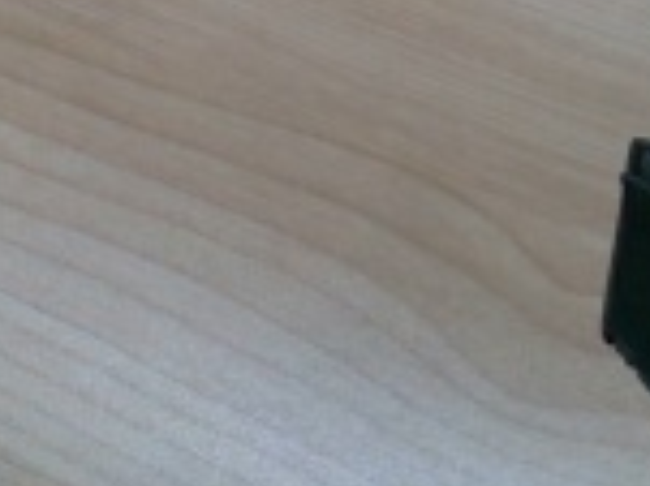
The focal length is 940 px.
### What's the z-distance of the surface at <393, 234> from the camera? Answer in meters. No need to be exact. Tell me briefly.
The range from the camera to the surface at <393, 234> is 0.19 m.

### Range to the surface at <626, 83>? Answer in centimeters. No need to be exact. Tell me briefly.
The surface at <626, 83> has a depth from the camera of 21 cm.

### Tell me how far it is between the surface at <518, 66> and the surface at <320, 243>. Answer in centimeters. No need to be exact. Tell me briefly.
The real-world distance between the surface at <518, 66> and the surface at <320, 243> is approximately 6 cm.

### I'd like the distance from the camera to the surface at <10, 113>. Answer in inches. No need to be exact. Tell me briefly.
Along the camera's viewing axis, the surface at <10, 113> is 8 in out.

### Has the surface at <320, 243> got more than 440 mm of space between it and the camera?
no

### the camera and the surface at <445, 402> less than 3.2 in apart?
no

